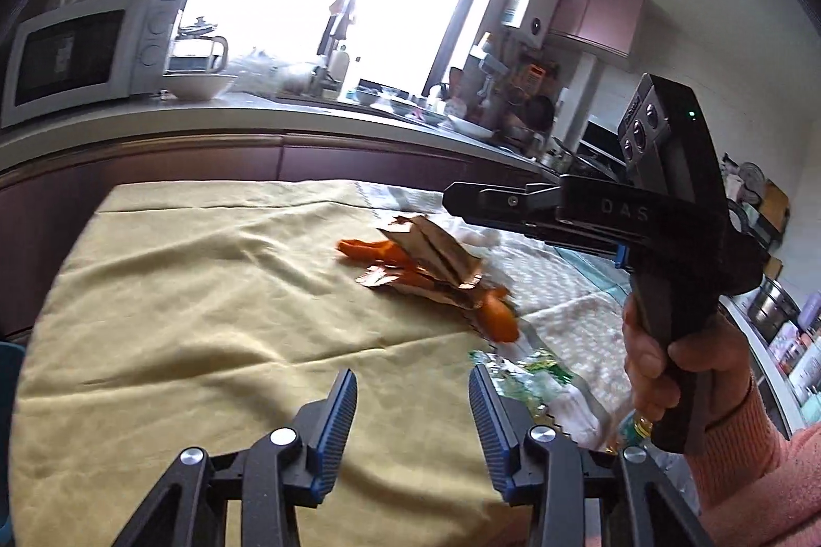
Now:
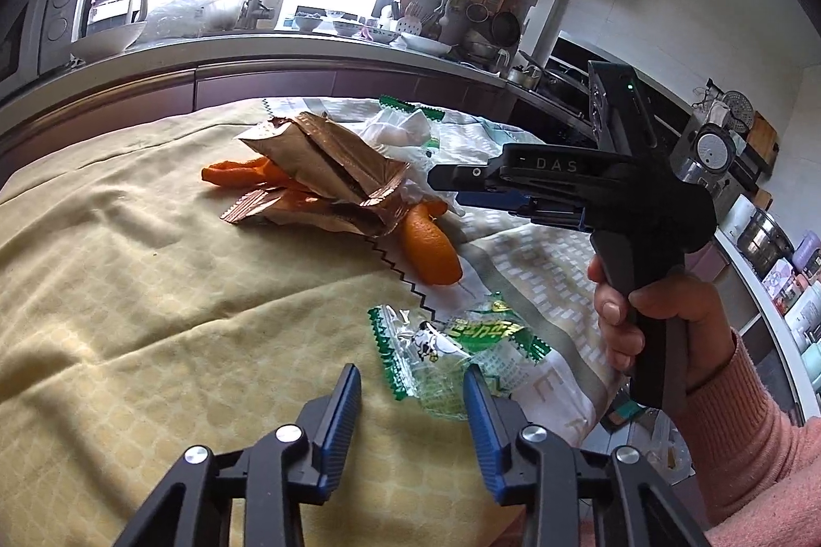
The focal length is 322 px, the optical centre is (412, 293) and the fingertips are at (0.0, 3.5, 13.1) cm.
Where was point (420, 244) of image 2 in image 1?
[492, 315]
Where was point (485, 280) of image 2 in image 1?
[531, 342]
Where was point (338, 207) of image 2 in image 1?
[442, 287]
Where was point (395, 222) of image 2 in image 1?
[479, 300]
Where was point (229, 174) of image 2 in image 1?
[358, 249]
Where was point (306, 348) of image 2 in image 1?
[434, 370]
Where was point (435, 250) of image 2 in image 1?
[501, 319]
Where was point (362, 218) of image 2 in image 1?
[457, 295]
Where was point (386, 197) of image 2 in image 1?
[475, 284]
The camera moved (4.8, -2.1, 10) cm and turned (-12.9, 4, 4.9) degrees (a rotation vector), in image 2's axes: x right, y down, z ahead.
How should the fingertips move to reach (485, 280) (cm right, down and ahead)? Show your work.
Same point in image 1: (531, 342)
Lens distortion: too large to triangulate
Depth by eye ≈ 20.4 cm
Right of the camera = (x - centre x) · depth / focal length = (485 - 412) · 20.4 / 322 = 4.6 cm
Down from the camera = (y - centre y) · depth / focal length = (280 - 293) · 20.4 / 322 = -0.8 cm
From the fingertips = (right, down, depth) - fingertips = (4.6, -0.8, 20.4) - (0.0, 3.5, 13.1) = (4.6, -4.3, 7.3) cm
Is that point where the fingertips would close? no
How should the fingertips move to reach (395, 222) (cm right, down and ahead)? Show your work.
Same point in image 1: (479, 300)
Lens distortion: small
With the camera's turn undone = (479, 300) rotated by (12.9, -4, -4.9) degrees = (454, 222)
Parallax in x = 454 - 395 = 59 px
Pixels from centre = 454 - 412 = 42 px
Depth = (focal length · move right - pixels from centre · move ahead) / parallax = (322 · 4.8 - 42 · 10) / 59 = (1545.6 - 420) / 59 = 1125.6 / 59 = 19.1 cm
Right of the camera = (x - centre x) · depth / focal length = (395 - 412) · 19.1 / 322 = -1.0 cm
Down from the camera = (y - centre y) · depth / focal length = (222 - 293) · 19.1 / 322 = -4.2 cm
From the fingertips = (right, down, depth) - fingertips = (-1.0, -4.2, 19.1) - (0.0, 3.5, 13.1) = (-1.0, -7.7, 6.0) cm
Is that point where the fingertips would close? no
